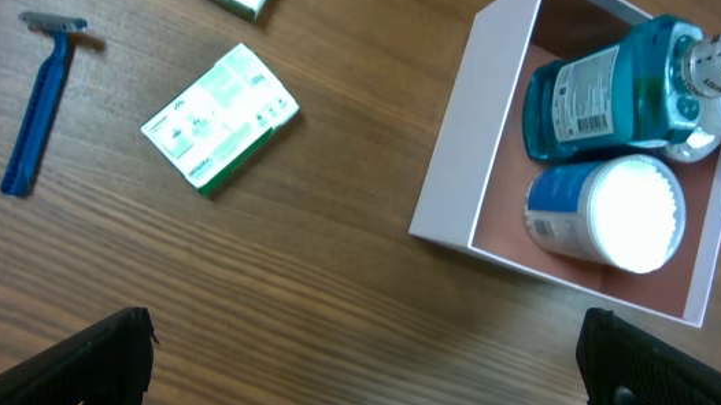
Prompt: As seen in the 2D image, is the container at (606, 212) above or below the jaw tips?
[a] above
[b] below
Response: a

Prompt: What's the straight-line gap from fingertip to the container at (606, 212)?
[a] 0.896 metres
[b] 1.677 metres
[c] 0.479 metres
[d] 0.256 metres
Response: d

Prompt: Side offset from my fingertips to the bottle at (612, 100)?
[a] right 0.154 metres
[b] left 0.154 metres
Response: a

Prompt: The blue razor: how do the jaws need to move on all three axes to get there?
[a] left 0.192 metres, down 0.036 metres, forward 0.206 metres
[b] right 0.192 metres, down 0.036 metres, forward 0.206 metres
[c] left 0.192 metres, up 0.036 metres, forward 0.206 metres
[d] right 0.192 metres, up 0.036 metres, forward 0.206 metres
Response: c

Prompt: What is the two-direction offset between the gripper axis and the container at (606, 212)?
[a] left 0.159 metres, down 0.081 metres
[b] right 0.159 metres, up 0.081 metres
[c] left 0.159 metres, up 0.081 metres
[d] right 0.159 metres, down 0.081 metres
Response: d

